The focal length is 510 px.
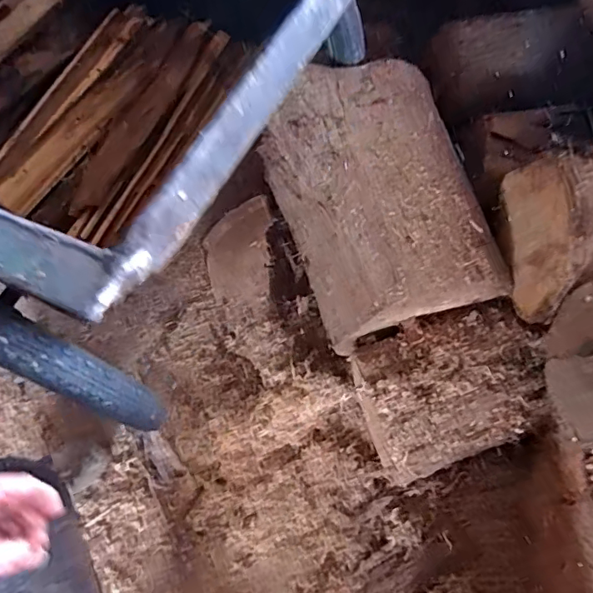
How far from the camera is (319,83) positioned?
3.237 ft

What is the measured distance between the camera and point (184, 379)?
1.20 metres

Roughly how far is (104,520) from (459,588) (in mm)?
717

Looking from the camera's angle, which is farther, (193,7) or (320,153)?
(193,7)

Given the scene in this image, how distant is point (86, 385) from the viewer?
2.209 feet

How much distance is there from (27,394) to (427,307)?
928 millimetres

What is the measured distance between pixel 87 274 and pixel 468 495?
0.96 metres

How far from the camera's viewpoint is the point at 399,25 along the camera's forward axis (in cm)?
159.9

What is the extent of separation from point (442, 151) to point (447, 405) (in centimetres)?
47.4

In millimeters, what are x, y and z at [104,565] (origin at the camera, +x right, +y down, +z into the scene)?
(-398, 558, 1065)

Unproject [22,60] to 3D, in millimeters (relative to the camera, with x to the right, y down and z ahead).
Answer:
(-532, -458, 998)

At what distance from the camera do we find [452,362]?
924 millimetres

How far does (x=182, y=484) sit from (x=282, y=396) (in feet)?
0.94

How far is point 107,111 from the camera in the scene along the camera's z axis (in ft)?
3.11

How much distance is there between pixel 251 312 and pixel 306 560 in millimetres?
538

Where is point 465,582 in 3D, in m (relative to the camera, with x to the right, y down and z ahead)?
(0.297, 0.503, 0.905)

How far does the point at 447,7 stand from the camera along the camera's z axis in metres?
1.55

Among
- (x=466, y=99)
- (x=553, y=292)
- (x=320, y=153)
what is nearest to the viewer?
(x=553, y=292)

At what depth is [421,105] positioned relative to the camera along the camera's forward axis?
1.01 metres

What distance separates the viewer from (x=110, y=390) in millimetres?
704

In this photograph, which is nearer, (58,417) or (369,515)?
(369,515)

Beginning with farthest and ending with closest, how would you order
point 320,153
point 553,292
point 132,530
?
point 132,530 > point 320,153 > point 553,292

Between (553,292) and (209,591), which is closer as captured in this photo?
(553,292)
